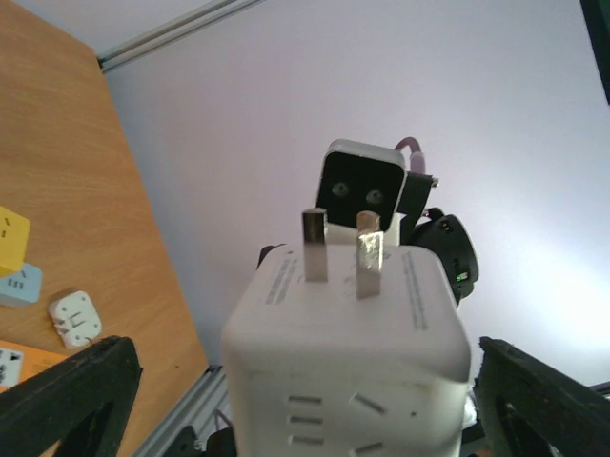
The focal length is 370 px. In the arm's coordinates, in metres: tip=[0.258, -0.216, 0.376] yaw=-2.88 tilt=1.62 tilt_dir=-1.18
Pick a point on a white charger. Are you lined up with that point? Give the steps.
White charger: pixel (346, 349)
Going straight down, the gripper lands at: (304, 357)
Gap right in the picture ≈ -0.008 m (measured in the arm's xy plane; from this camera angle, the point appears right of the landing spot)
Gap up in the picture ≈ -0.013 m (measured in the arm's xy plane; from this camera angle, the point appears above the landing spot)
Picture right, in the arm's axes = (cos(yaw), sin(yaw)) = (cos(-2.88), sin(-2.88)) = (-0.966, -0.259)
Picture up, in the arm's axes = (-sin(yaw), cos(yaw)) = (0.259, -0.966)
Move = gap right × picture right + gap up × picture up = -0.008 × (-0.966, -0.259) + (-0.013) × (0.259, -0.966) = (0.004, 0.015) m
Target = tip + move = (0.258, -0.216) + (0.004, 0.015) = (0.262, -0.201) m
Distance to move = √(0.004² + 0.015²) = 0.016 m
Lined up (within 0.02 m)? 0.016 < 0.02, so yes
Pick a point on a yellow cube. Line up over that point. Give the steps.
Yellow cube: pixel (13, 224)
Going straight down, the gripper lands at: (304, 357)
Gap right in the picture ≈ -0.066 m
Gap up in the picture ≈ 0.249 m
Picture right, in the arm's axes = (cos(yaw), sin(yaw)) = (cos(-2.88), sin(-2.88)) = (-0.966, -0.259)
Picture up, in the arm's axes = (-sin(yaw), cos(yaw)) = (0.259, -0.966)
Move = gap right × picture right + gap up × picture up = -0.066 × (-0.966, -0.259) + 0.249 × (0.259, -0.966) = (0.128, -0.223) m
Target = tip + move = (0.258, -0.216) + (0.128, -0.223) = (0.386, -0.439) m
Distance to move = √(0.128² + (-0.223)²) = 0.257 m
Already lined up (within 0.02 m)? 0.257 ≥ 0.02, so no
